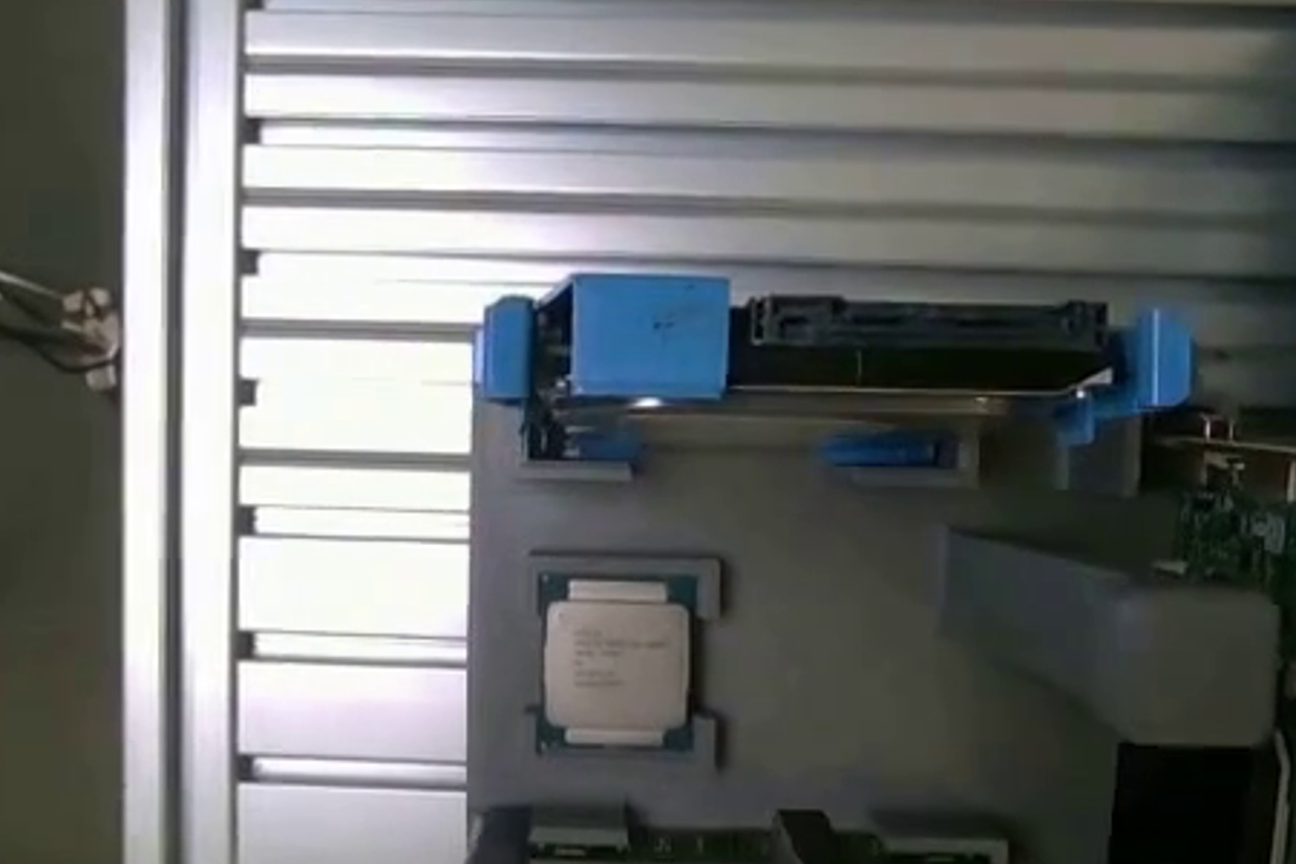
the small square silver-topped cpu at (620,658) - width (cm): 4.2
the small square silver-topped cpu at (620,658) depth estimate (cm): 33.4
